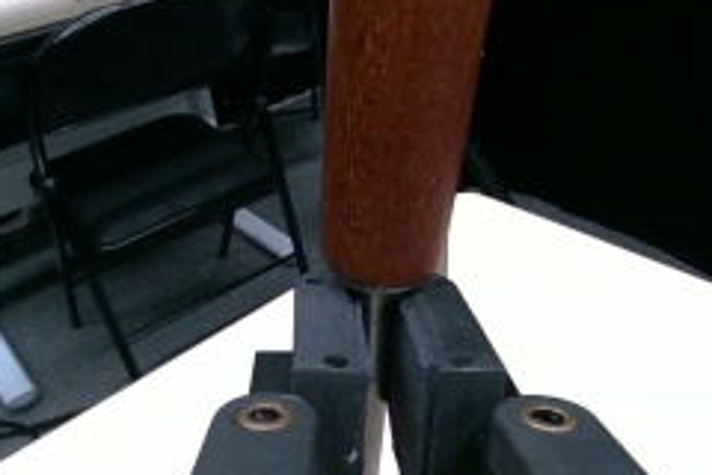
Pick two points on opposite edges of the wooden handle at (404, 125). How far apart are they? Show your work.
Real size ≈ 1.9 cm
Edges: (328, 123), (467, 128)
Size in pixels = sqrt((467 - 328)^2 + (128 - 123)^2) = 139 px
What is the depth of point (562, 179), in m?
1.310
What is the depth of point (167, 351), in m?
1.411
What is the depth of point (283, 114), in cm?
230.9
